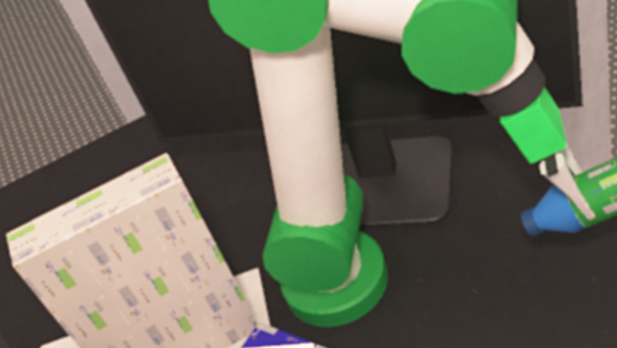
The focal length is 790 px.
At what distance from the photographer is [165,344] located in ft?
3.21

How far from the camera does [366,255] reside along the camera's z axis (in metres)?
1.03

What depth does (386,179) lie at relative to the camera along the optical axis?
1150 millimetres

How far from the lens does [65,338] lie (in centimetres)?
111.8

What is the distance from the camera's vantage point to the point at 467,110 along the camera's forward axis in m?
1.02

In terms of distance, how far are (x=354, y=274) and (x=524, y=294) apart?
0.21m

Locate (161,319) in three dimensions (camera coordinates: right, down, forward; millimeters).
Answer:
(-169, 168, 952)

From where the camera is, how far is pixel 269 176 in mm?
1241

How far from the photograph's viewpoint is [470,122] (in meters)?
1.20

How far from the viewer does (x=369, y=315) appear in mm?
1001

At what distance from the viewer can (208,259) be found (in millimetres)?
931

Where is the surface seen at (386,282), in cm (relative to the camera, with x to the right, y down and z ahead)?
(10.2, 14.0, 102.4)

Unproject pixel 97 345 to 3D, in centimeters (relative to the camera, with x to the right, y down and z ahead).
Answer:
(-23.7, 19.3, 93.3)
